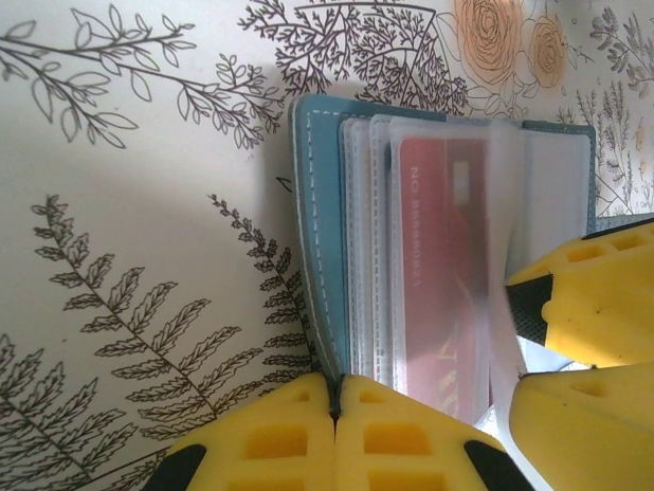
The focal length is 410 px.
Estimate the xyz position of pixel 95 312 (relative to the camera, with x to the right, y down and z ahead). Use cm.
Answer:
(-4.1, 1.2, 7.3)

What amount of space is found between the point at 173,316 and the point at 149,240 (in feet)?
0.052

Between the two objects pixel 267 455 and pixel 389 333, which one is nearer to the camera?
pixel 267 455

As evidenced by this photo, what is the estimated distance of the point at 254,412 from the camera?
7.3 cm

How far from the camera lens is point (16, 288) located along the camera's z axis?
0.214 feet

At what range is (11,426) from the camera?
67 millimetres

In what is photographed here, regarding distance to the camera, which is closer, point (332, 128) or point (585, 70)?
point (332, 128)

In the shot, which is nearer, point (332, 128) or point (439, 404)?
point (332, 128)

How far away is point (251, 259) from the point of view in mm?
91

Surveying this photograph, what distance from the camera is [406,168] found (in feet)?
0.311

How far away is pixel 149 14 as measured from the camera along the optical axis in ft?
0.241

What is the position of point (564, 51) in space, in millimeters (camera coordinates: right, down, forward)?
(99, -81, 171)

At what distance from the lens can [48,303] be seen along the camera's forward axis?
6.8 cm

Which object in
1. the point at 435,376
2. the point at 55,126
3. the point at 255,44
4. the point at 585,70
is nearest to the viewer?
the point at 55,126

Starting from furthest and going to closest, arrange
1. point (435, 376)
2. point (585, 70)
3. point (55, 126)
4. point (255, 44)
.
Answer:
point (585, 70), point (435, 376), point (255, 44), point (55, 126)

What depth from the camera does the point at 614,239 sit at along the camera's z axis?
12.6cm

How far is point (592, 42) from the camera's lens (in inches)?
7.32

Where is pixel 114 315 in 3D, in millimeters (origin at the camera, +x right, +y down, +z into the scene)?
(-39, 13, 75)

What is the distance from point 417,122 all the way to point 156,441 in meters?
0.092

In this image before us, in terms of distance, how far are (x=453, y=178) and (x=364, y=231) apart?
33mm

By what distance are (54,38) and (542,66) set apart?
164 mm

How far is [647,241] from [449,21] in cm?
8.7
